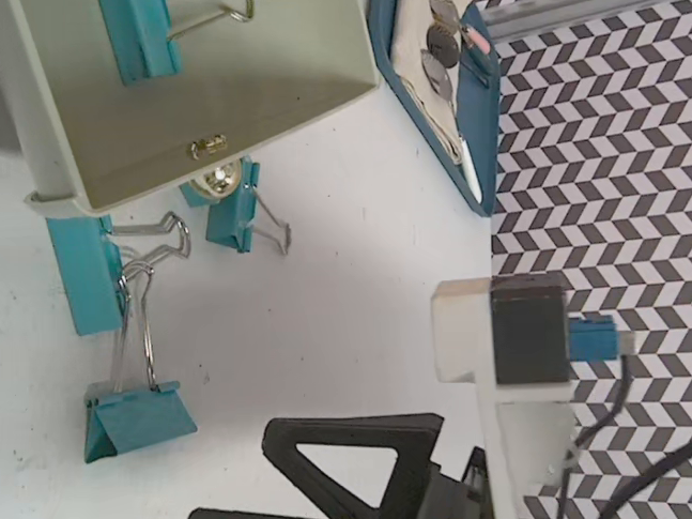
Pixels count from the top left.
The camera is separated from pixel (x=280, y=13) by thirty-seven centimetres.
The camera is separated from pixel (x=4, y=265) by twenty-eight centimetres.
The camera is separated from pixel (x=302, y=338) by forty-nine centimetres.
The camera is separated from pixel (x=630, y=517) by eighty-two centimetres.
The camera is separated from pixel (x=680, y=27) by eighty-six centimetres.
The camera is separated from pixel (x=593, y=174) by eighty-nine centimetres.
